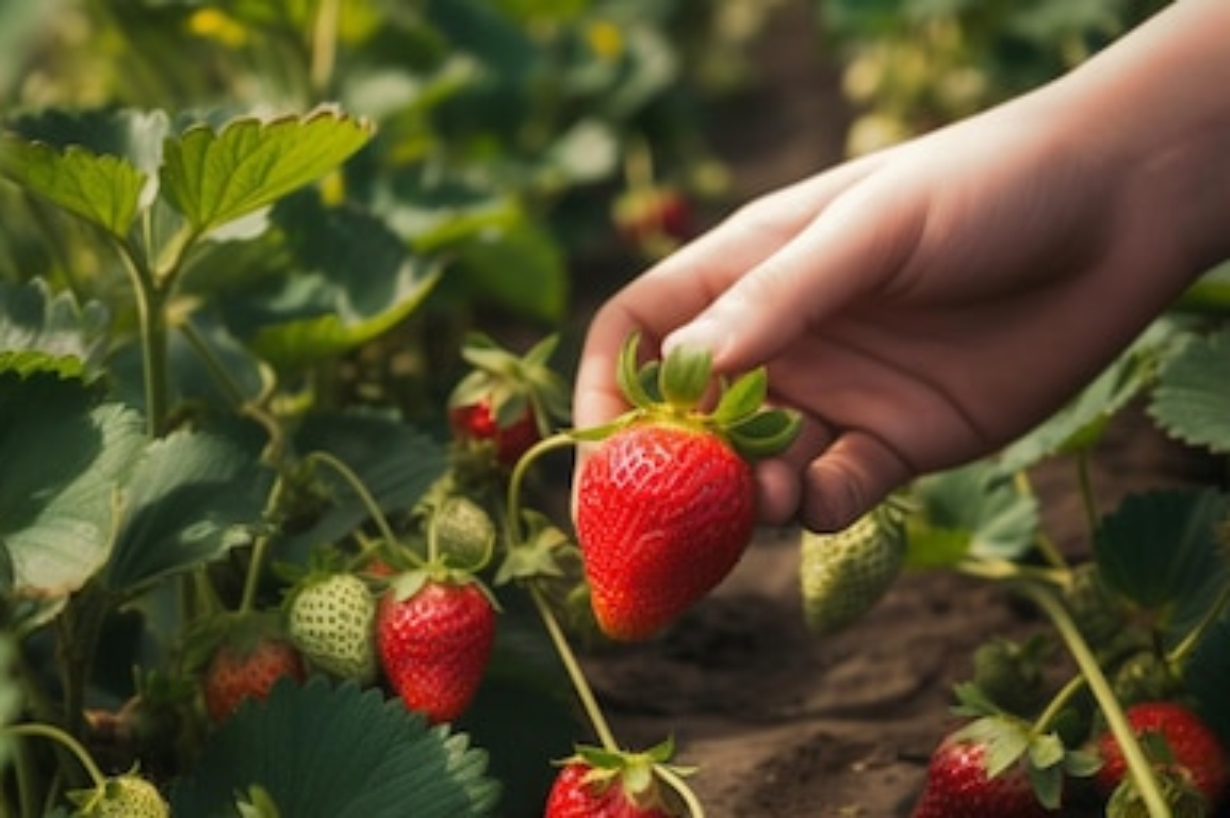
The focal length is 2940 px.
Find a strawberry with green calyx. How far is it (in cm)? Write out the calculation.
Position in the image: (672, 490)
Opposite edges: (618, 637), (707, 353)
Span in pixels = √((707 - 618)² + (637 - 353)²) = 298 px
Actual span ≈ 5.8 cm
Depth = focal length × actual span / span in pixels = 2940 × 5.8 / 298 = 57.2 cm
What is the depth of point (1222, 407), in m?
0.671
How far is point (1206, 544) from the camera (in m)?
0.659
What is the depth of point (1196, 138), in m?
0.614
